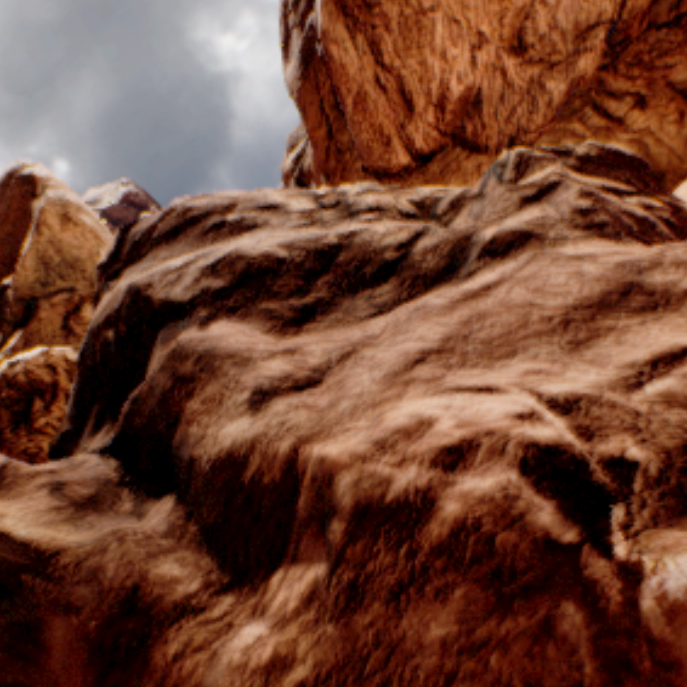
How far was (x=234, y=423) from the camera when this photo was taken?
8.24m

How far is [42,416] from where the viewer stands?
21806 mm

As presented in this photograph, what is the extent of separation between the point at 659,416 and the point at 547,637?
2.04 m

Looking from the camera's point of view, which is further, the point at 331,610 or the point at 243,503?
the point at 243,503

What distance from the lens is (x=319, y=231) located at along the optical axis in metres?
13.1

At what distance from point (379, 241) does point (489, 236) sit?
1.68m

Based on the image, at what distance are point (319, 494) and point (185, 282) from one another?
589cm

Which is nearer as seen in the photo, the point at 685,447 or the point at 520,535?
the point at 520,535

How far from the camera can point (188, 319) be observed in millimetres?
11122

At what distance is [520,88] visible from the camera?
98.4ft

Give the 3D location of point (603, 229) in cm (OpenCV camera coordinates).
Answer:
(364, -148, 1141)

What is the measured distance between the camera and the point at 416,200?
1453 cm

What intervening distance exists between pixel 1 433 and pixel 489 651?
777 inches

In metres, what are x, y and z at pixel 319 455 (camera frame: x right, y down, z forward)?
(-0.21, 0.99, 6.71)

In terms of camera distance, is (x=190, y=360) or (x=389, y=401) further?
(x=190, y=360)

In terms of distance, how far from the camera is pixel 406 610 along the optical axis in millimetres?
5403

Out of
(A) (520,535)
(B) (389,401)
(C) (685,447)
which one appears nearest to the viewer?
(A) (520,535)

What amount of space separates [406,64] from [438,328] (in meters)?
23.9

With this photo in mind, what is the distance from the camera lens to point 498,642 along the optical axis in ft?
16.0

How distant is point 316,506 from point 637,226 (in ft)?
25.8

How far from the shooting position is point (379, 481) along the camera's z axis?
6.24 meters

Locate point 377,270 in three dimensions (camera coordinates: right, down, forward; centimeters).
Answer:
(50, -94, 1167)

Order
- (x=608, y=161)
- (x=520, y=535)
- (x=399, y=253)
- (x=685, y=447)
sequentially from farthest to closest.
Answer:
1. (x=608, y=161)
2. (x=399, y=253)
3. (x=685, y=447)
4. (x=520, y=535)
